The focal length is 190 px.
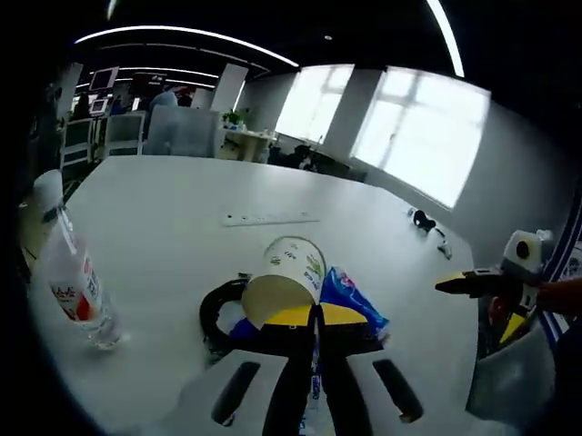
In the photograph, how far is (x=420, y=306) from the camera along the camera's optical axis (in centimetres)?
34.6

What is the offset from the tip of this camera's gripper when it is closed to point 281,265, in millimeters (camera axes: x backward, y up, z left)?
(-1, 22, 16)

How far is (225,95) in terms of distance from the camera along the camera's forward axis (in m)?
4.098

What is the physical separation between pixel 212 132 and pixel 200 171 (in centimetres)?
52.8

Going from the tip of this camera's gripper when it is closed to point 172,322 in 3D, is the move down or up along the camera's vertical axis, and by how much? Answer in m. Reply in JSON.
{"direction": "down", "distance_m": 0.064}

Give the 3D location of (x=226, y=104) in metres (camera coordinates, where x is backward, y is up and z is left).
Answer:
(-4.272, 3.323, 2.321)

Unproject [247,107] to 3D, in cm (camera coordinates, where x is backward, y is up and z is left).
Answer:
(-497.5, 360.6, 192.8)

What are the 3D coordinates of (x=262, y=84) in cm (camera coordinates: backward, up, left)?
(-447.9, 409.7, 140.4)

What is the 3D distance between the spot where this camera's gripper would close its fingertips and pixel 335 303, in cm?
15.9

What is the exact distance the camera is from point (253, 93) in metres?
4.797

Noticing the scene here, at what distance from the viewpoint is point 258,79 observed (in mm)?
4630

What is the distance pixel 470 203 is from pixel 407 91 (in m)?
1.801

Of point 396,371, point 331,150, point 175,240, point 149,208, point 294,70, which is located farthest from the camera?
point 294,70

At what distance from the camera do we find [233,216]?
42.0 centimetres

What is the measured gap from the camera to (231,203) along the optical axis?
46.9 centimetres

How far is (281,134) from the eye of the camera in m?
2.837

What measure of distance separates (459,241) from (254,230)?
156.7 centimetres

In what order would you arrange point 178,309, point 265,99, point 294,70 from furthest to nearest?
1. point 265,99
2. point 294,70
3. point 178,309

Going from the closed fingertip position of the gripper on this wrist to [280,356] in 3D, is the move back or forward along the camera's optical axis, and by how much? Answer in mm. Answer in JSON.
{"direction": "back", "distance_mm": 60}

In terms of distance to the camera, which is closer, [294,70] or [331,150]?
[331,150]

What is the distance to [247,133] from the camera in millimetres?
2908

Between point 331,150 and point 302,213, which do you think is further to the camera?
point 331,150

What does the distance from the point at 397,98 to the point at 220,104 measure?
4.484 metres

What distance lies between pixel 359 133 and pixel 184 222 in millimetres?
2880

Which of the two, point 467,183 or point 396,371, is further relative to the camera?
point 467,183

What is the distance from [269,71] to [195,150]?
5096mm

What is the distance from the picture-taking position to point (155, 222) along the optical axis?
0.948ft
